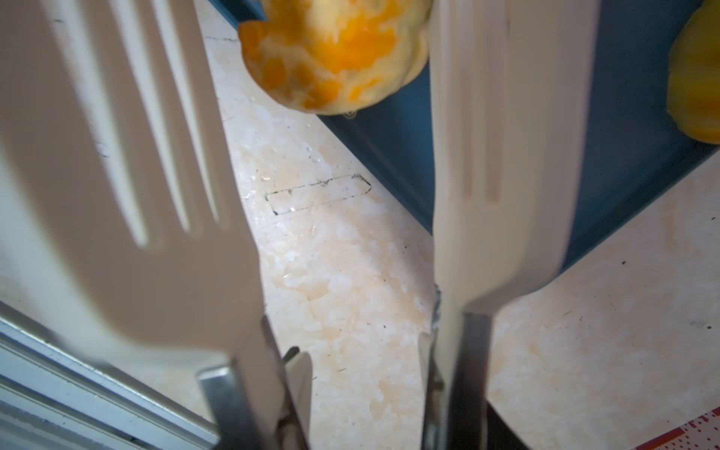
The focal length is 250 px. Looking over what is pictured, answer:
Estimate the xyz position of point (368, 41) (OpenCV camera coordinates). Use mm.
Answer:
(1, -49, 74)

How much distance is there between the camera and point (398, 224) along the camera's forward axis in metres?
0.154

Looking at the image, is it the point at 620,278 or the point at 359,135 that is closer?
the point at 359,135

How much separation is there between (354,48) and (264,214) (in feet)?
0.313

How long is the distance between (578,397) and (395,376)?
0.211 metres

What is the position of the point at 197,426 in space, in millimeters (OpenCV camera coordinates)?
(-133, 154, 199)

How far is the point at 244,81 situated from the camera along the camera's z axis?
0.376 ft

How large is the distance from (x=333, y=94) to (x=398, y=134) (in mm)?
56

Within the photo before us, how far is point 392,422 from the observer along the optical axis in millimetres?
235

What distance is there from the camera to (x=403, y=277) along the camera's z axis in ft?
0.558

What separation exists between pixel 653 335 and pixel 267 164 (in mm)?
365

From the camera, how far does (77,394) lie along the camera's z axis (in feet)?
0.556

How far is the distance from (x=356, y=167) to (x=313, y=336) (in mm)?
117

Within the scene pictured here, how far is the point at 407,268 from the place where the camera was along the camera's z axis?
168 millimetres

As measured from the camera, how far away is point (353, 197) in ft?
0.470

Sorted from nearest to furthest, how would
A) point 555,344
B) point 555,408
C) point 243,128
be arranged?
point 243,128 < point 555,344 < point 555,408

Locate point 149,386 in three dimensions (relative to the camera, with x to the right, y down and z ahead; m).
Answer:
(-0.153, 0.111, 0.178)

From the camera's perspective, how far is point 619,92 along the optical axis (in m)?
0.135

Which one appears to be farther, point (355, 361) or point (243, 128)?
point (355, 361)

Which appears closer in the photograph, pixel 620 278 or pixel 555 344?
pixel 620 278

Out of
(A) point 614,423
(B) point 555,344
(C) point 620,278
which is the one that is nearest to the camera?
(C) point 620,278

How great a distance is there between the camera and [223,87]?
0.375ft

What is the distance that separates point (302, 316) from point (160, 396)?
12.2 cm
